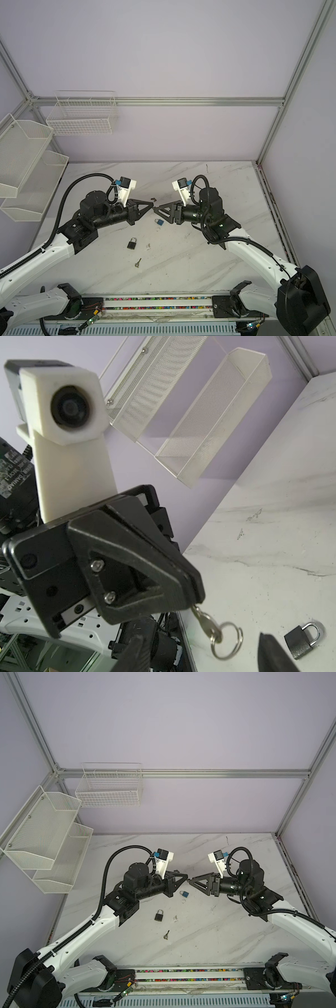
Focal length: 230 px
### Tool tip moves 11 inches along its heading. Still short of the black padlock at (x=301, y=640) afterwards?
no

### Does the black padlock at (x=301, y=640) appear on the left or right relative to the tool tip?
right

